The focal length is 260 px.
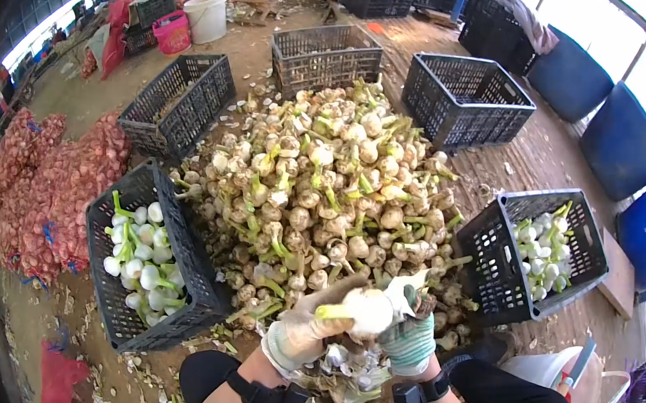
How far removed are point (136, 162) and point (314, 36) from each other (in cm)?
100.0

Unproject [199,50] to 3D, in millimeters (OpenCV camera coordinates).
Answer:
(-836, -995, 1341)

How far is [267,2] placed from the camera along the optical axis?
149.9 cm

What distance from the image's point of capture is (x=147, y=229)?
0.606 metres

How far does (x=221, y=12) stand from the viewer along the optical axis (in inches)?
51.91

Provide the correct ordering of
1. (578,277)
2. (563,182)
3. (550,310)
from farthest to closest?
1. (563,182)
2. (578,277)
3. (550,310)

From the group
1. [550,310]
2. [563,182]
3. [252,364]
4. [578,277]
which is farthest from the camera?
[563,182]

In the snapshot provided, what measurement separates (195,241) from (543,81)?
84.50 inches

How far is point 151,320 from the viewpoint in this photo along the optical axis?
529 millimetres

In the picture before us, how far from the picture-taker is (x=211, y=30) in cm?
135.0

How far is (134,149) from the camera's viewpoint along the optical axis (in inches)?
34.54

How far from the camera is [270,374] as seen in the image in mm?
252

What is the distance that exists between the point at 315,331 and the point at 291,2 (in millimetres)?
2599

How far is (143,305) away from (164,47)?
1527 millimetres

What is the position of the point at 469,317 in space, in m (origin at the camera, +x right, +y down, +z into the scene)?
(0.415, 0.333, 0.597)

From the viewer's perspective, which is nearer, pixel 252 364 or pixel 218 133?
pixel 252 364

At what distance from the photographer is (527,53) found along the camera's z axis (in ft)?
3.916

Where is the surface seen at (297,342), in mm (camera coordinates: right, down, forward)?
(-31, 154, 251)

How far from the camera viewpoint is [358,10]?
1.345 meters

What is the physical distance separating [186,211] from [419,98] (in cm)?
88.1

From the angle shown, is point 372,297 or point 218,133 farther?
point 218,133

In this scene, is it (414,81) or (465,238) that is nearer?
(465,238)

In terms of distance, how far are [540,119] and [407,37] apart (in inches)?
37.20
